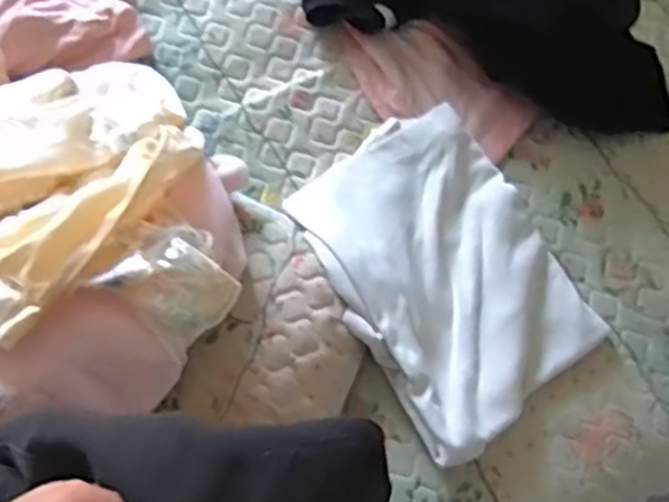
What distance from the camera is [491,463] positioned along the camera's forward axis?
2.431 ft

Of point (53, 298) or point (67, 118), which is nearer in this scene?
point (53, 298)

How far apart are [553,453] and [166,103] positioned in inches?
21.34

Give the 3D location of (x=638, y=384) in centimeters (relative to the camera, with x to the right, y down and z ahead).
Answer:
(31.7, 14.0, 78.7)

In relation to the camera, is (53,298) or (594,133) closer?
(53,298)

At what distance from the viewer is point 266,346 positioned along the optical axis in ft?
2.248

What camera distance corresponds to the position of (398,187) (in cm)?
80.9

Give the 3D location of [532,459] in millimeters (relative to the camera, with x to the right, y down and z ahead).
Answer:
(197, 208, 742)

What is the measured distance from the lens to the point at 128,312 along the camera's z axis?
23.73 inches

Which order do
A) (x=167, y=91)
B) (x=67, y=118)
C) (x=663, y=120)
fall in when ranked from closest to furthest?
(x=67, y=118) < (x=167, y=91) < (x=663, y=120)

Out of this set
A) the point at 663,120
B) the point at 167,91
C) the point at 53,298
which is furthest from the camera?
the point at 663,120

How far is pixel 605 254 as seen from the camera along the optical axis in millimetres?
839

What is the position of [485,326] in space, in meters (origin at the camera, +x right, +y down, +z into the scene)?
(0.156, 0.078, 0.769)

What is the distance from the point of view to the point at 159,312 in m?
0.611

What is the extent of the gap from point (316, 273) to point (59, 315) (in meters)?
0.260

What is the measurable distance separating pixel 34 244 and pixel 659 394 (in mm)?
642

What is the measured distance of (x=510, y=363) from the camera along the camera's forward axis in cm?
74.7

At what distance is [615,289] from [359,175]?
30.7 centimetres

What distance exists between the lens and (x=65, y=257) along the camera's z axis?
0.577 metres

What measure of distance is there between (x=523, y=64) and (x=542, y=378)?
367 millimetres

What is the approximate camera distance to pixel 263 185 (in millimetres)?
830

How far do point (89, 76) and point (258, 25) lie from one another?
0.223 metres

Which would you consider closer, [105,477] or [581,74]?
[105,477]
